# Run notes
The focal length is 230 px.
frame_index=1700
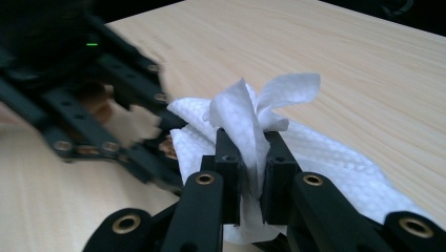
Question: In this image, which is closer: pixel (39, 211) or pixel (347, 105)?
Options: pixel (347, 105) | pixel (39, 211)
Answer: pixel (39, 211)

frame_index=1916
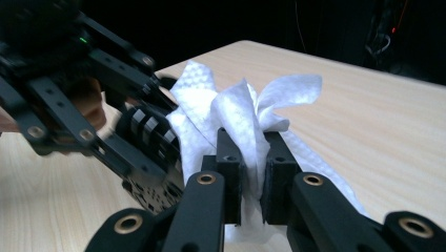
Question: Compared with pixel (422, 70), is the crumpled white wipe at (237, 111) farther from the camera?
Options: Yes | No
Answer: No

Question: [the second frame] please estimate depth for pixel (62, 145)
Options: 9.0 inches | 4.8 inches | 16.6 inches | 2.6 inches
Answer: 4.8 inches

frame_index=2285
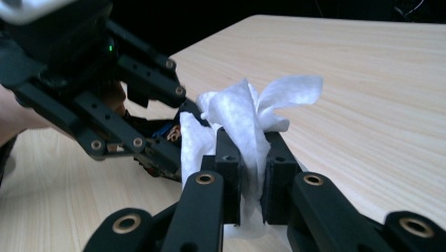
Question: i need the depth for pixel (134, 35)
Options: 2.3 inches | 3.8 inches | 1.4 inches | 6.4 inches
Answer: 6.4 inches

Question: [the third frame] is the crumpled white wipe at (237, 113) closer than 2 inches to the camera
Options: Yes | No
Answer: No

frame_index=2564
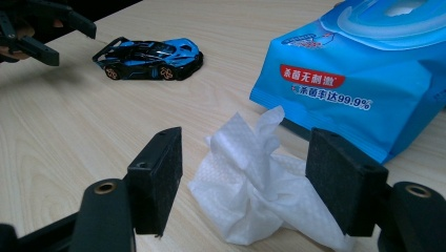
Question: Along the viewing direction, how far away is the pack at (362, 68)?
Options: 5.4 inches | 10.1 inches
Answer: 5.4 inches

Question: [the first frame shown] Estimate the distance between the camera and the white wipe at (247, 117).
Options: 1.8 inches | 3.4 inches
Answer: 3.4 inches

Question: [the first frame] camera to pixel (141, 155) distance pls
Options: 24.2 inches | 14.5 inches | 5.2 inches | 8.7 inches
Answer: 5.2 inches

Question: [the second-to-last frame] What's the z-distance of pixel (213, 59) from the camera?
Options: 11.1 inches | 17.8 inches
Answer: 17.8 inches

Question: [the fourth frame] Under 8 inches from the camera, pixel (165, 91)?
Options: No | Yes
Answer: No

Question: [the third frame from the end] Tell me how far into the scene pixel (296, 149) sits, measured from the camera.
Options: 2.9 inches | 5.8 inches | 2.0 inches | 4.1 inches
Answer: 4.1 inches

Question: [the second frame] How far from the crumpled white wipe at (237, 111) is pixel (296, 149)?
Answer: 1.4 inches

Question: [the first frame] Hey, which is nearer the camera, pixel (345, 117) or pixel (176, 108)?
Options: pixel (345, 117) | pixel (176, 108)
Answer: pixel (176, 108)

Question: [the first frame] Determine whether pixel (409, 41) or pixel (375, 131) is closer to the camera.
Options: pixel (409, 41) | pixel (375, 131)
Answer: pixel (375, 131)

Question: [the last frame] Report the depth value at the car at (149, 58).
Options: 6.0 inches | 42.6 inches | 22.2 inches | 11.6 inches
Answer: 11.6 inches

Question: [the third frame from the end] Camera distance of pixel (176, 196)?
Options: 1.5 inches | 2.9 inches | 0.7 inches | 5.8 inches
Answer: 5.8 inches

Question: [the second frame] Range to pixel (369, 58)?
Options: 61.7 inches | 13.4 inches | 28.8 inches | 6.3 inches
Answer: 61.7 inches

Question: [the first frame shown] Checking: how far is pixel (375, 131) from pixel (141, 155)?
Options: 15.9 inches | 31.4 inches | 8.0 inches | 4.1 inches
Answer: 8.0 inches

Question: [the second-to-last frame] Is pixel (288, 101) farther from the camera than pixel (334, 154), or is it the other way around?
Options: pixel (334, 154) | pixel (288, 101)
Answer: pixel (334, 154)

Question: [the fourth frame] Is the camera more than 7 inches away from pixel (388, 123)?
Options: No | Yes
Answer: No

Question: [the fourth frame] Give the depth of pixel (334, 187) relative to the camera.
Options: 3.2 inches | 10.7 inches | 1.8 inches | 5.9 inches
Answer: 3.2 inches

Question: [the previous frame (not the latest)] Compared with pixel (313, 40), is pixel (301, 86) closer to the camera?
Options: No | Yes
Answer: Yes

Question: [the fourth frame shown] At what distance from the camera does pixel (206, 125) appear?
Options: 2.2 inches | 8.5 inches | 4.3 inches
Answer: 8.5 inches

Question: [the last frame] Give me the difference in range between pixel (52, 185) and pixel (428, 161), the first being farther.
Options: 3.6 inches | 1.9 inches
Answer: 1.9 inches

